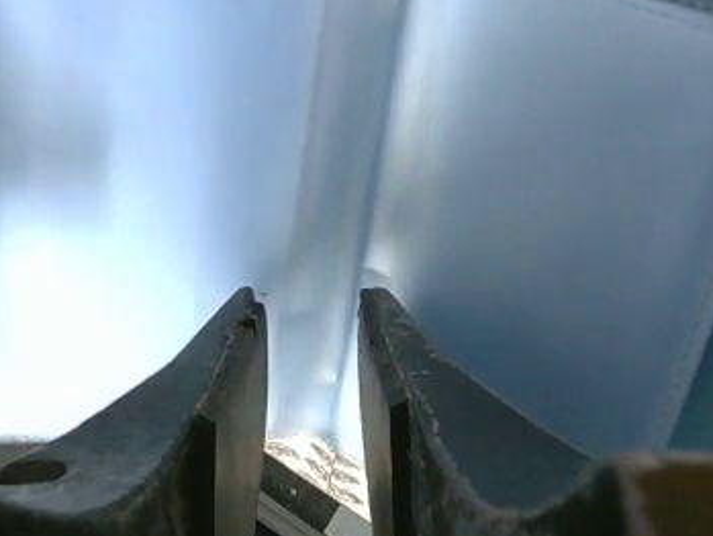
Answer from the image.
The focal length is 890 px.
Along the camera's viewing axis, pixel (x=691, y=408) is 125 mm out.
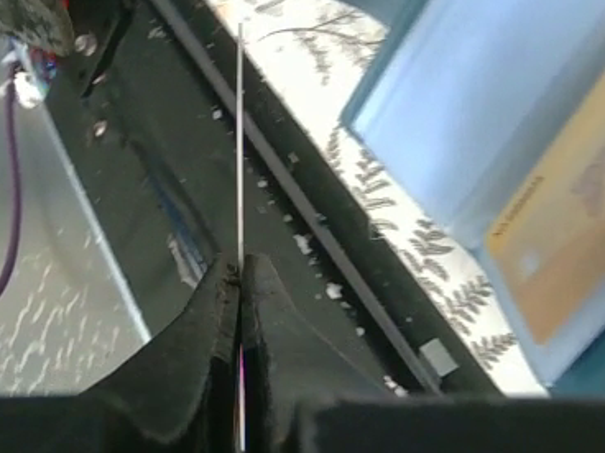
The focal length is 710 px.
Along the camera's viewing axis, pixel (x=480, y=9) is 240 mm out.
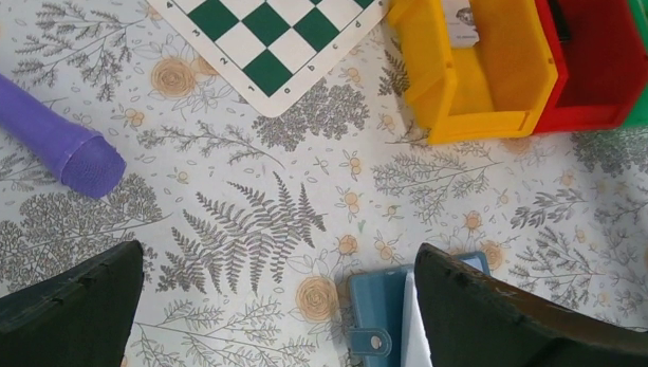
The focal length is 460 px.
Along the camera's viewing axis, pixel (x=289, y=40) is 454 mm out.
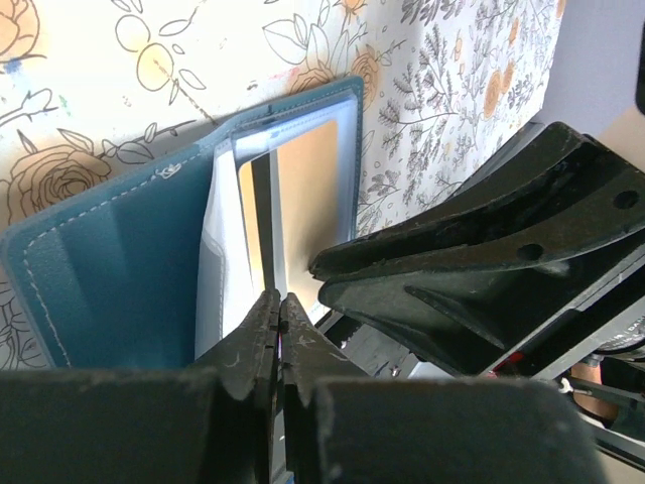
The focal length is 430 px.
Along the camera's viewing axis, pixel (x=478, y=318) is 183 mm out.
